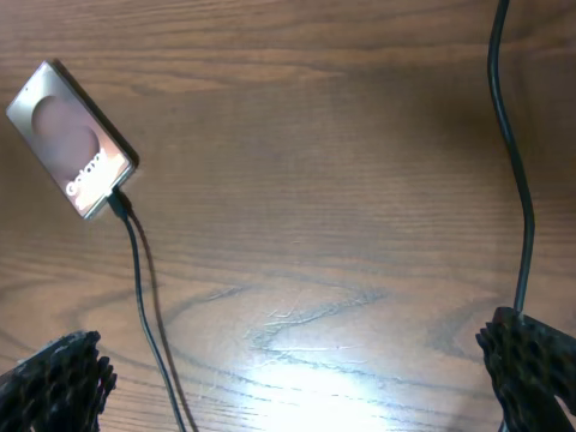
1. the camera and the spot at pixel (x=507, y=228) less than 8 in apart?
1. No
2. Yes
1
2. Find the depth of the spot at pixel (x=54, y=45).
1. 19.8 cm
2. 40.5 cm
2
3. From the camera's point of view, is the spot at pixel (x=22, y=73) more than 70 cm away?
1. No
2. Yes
1
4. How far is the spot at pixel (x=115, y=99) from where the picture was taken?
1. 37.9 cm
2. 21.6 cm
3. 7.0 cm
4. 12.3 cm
1
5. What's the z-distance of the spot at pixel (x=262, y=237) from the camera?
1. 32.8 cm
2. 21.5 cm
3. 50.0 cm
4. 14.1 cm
1
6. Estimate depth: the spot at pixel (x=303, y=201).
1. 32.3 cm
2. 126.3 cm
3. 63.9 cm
1
